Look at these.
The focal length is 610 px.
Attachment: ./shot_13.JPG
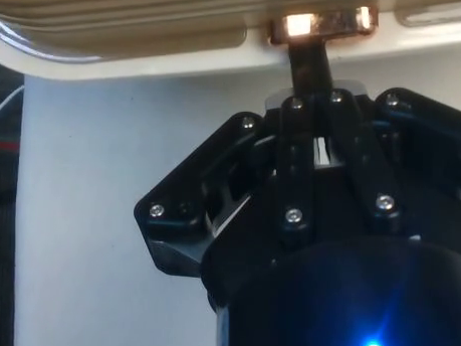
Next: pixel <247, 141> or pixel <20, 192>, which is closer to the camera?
It's pixel <247, 141>.
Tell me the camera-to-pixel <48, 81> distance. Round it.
43 cm or so.
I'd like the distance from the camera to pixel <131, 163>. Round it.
43 cm or so.
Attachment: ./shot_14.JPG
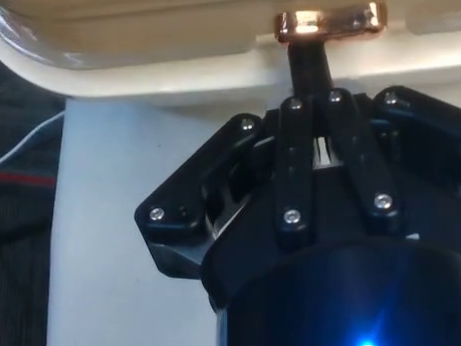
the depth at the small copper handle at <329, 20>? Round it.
I'd estimate 20 cm.
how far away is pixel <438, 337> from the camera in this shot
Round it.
That's 11 cm.
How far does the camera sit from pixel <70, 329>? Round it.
48 cm.
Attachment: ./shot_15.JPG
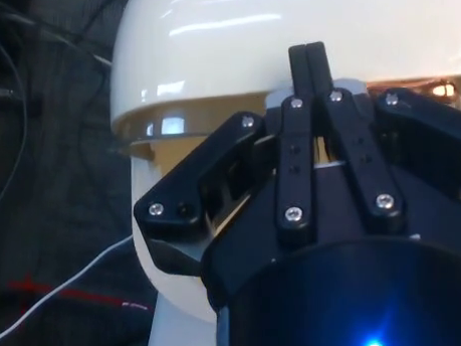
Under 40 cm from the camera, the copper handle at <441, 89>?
yep
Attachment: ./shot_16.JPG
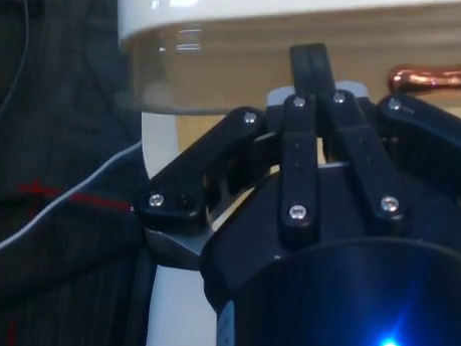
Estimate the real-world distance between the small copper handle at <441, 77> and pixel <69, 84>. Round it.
124 cm or so.
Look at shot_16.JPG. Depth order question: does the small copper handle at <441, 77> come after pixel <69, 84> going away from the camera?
nope
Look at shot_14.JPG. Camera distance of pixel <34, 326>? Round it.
It's roughly 133 cm from the lens.
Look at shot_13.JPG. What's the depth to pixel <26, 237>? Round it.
Maybe 44 cm.
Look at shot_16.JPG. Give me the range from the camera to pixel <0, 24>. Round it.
Close to 144 cm.
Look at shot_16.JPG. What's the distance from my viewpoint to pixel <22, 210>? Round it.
Roughly 143 cm from the viewpoint.
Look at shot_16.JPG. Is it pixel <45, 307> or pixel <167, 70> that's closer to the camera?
Pixel <167, 70> is nearer.
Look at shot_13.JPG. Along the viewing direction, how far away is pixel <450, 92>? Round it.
Close to 39 cm.
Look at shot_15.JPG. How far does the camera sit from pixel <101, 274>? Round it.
Roughly 138 cm.
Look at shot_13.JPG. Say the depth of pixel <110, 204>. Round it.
Around 43 cm.
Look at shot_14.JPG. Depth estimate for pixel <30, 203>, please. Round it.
That's 130 cm.
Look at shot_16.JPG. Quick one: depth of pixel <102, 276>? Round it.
141 cm, roughly.
